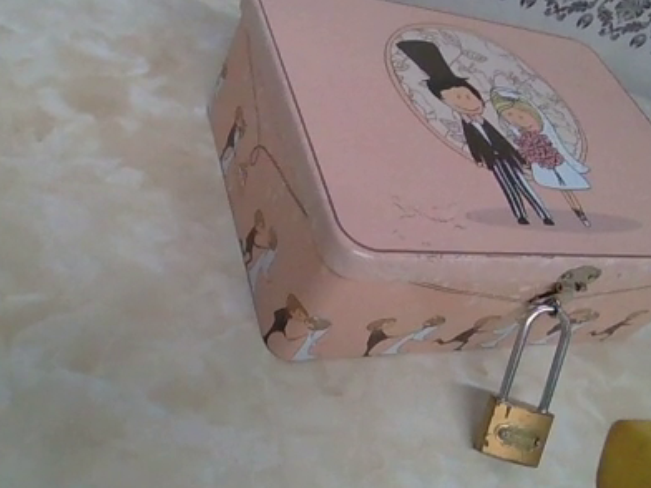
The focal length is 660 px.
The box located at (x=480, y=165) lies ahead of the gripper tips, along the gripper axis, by 20.5 centimeters.
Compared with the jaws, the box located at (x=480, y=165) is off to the right.
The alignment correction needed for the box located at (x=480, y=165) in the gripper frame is 9.3 centimeters right and 3.9 centimeters down.
